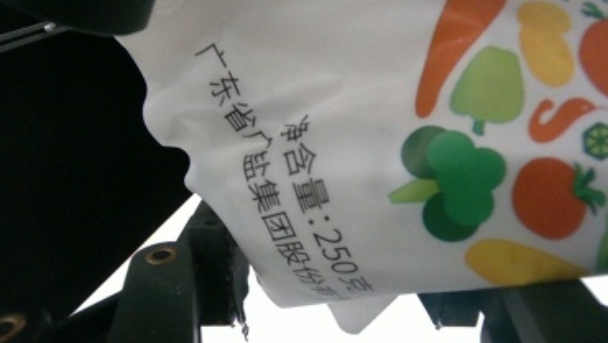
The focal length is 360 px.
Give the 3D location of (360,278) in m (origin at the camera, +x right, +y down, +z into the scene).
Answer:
(0.011, 0.021, 0.070)

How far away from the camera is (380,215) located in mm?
63

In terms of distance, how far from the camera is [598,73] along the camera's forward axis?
0.174 ft

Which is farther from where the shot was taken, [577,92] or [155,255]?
[155,255]

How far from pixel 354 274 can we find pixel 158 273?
38mm

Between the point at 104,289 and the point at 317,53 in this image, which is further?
the point at 104,289

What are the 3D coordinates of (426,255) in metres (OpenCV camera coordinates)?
(0.022, 0.015, 0.065)

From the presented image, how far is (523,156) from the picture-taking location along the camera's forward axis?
0.180 feet

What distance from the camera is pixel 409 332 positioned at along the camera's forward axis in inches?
7.65

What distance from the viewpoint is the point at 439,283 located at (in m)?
0.068

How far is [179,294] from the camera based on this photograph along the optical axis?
0.205 feet

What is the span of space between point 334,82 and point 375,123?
1.1cm

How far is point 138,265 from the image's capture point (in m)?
0.070

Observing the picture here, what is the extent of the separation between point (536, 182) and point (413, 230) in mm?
20

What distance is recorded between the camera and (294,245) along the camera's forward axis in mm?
71

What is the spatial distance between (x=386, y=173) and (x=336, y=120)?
13 mm

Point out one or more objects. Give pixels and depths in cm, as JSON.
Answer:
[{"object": "white salt bag", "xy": [355, 99], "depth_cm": 6.3}]

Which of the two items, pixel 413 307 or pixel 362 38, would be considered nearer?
pixel 362 38
